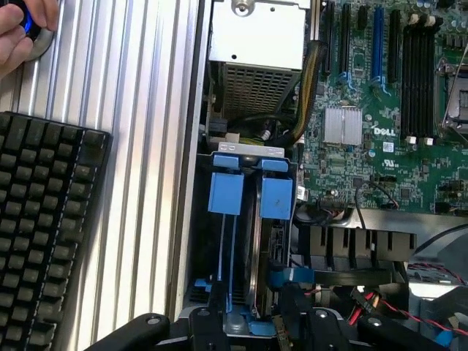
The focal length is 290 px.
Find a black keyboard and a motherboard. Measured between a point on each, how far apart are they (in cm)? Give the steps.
Black keyboard: at (53, 162), depth ≈ 30.6 cm
Motherboard: at (382, 129), depth ≈ 33.7 cm
Offset in the image plane ≈ 37.2 cm
Depth offset = 33.7 − 30.6 = 3.1 cm
Total distance = √(offset in the image plane² + depth offset²) = √(37.2² + 3.1²) = 37.3 cm
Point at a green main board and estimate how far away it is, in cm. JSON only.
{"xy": [421, 168], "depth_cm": 33.5}
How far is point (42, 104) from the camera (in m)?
0.343
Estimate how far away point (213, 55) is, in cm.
18.5
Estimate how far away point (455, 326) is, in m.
0.204
